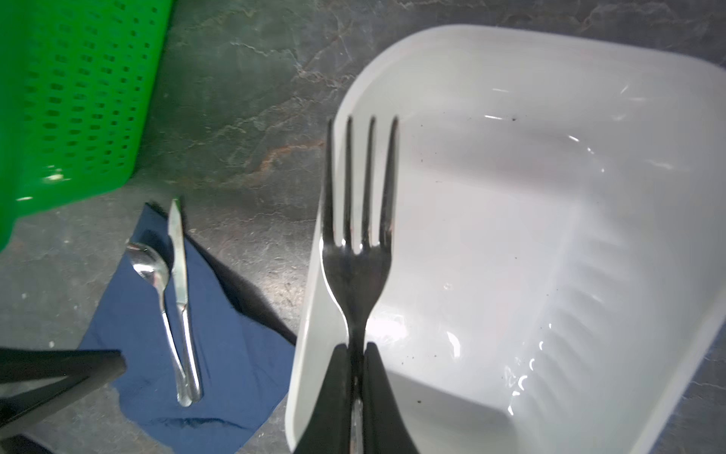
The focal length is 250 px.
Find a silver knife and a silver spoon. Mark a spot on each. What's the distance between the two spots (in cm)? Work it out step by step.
Silver knife: at (175, 213), depth ≈ 22.1 cm
Silver spoon: at (149, 265), depth ≈ 23.5 cm
Gap in the image plane ≈ 5.6 cm
Depth gap = 23.5 - 22.1 = 1.4 cm
Straight-line distance = √(gap in the image plane² + depth gap²) = √(5.6² + 1.4²) = 5.8 cm
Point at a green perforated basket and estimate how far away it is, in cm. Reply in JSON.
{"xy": [94, 43], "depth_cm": 14.9}
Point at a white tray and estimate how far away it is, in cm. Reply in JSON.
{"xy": [545, 320], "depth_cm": 16.8}
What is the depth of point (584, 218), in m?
0.152
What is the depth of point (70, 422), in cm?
31.1
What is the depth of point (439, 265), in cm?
17.8
